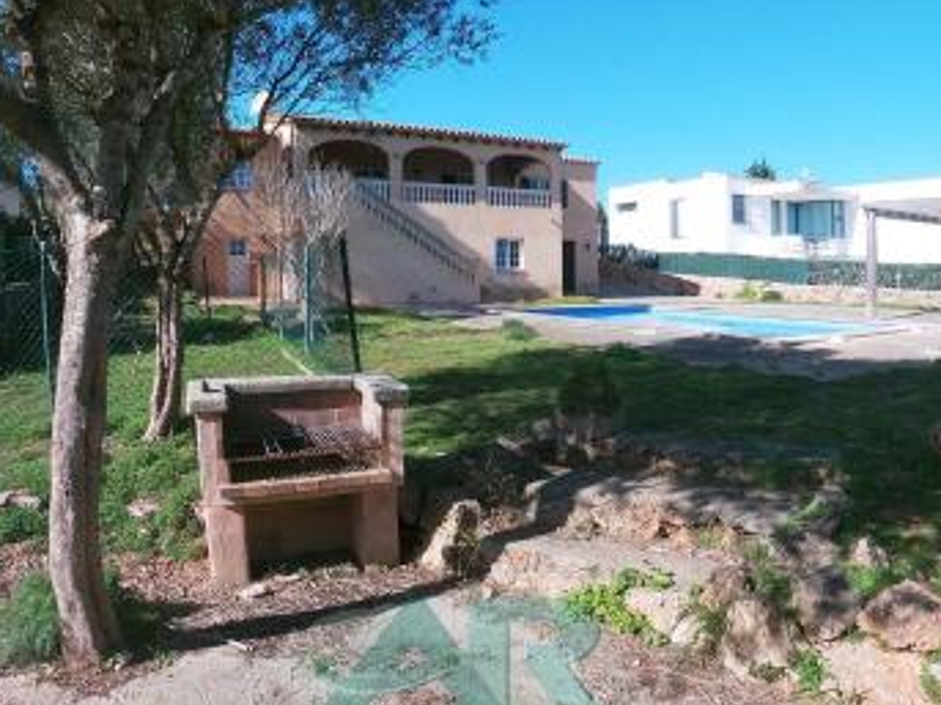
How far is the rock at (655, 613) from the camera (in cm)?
522.1
